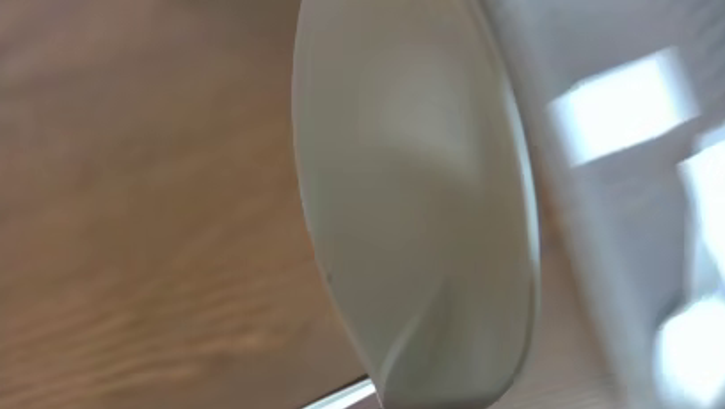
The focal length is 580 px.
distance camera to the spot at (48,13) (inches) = 17
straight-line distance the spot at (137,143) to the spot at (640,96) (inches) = 13
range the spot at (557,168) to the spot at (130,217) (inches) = 11
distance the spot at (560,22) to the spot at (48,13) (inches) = 14
